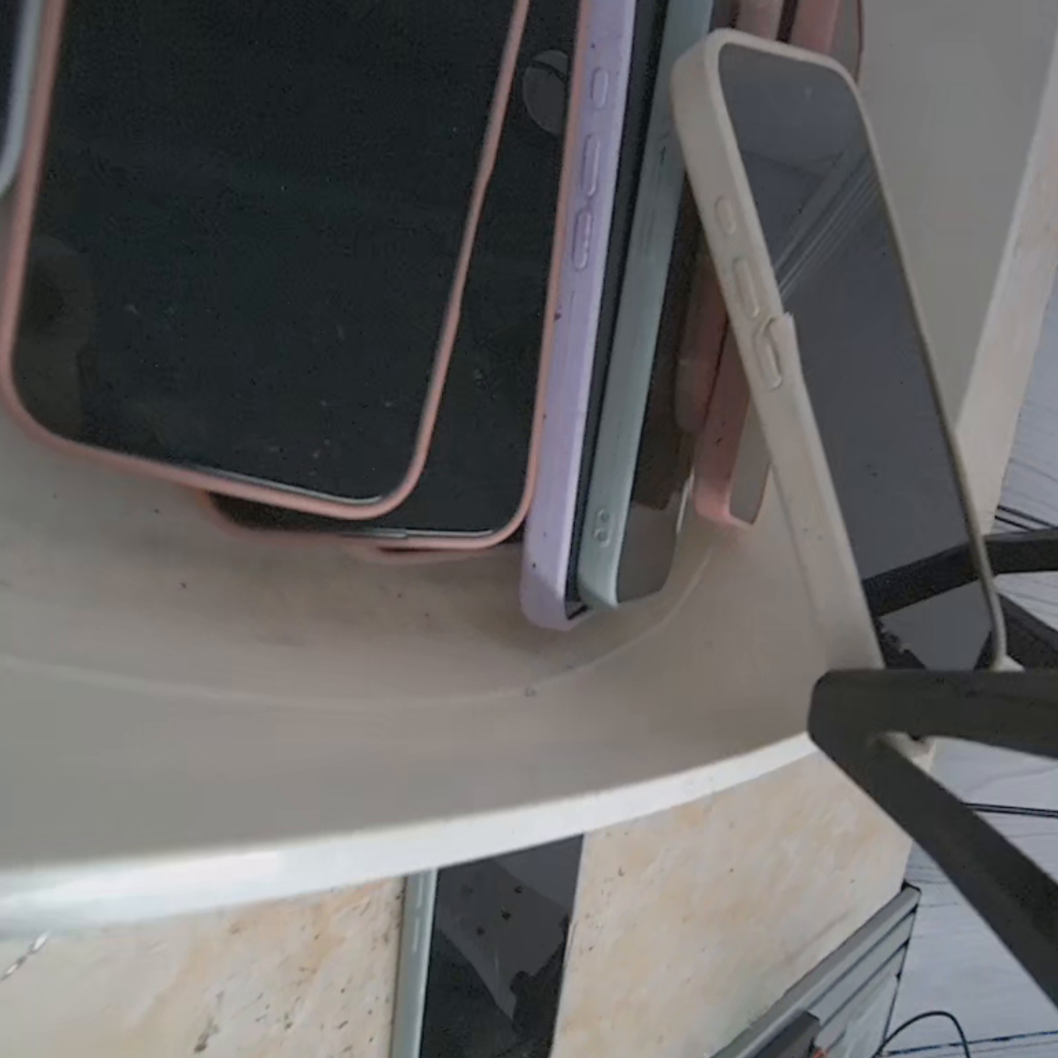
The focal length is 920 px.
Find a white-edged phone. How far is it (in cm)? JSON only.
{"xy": [774, 128], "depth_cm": 19.4}
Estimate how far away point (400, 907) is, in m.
0.265
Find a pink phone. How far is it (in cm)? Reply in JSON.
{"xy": [262, 214], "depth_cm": 15.5}
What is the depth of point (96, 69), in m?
0.135
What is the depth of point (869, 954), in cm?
66.2
